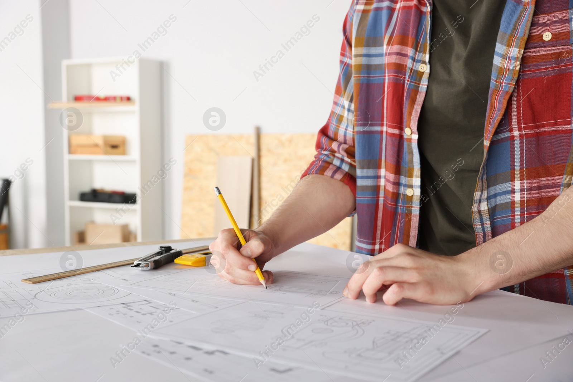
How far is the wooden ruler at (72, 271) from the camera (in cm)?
95.8
